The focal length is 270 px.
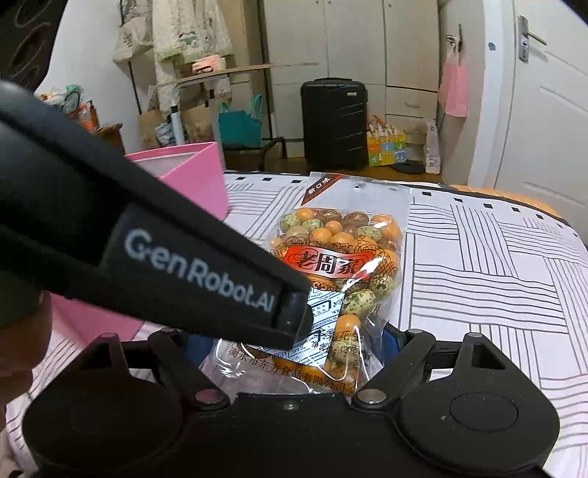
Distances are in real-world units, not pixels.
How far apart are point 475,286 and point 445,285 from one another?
35mm

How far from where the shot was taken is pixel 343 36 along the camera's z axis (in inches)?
44.95

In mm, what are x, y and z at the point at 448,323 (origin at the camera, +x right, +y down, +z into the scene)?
(139, 58, 208)

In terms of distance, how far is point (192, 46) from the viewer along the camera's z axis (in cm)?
104.4

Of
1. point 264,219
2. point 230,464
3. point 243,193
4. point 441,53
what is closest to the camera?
point 230,464

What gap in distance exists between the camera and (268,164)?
1609mm

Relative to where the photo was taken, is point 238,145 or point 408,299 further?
point 238,145

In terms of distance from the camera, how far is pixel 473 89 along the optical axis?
808mm

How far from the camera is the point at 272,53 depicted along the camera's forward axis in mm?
1245

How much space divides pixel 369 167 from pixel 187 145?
1.378 metres

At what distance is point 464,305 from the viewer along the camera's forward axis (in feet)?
0.722

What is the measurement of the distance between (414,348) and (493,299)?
212mm

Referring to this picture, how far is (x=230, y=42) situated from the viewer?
4.055 ft

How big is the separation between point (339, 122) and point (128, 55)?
4.552 ft

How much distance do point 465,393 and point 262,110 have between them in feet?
5.443

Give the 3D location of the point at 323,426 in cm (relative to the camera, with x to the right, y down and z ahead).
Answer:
(0.7, 3.5, 4.9)

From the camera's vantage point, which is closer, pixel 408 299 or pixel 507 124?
pixel 408 299

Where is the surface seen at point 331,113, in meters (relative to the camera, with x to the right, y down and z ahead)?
(0.212, -0.754, 1.283)

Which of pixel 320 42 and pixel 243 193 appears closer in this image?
pixel 243 193

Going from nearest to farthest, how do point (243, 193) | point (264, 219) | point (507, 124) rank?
point (264, 219) < point (243, 193) < point (507, 124)

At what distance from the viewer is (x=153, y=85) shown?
1.420 metres

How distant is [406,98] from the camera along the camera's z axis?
1324mm

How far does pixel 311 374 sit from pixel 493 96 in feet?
3.994
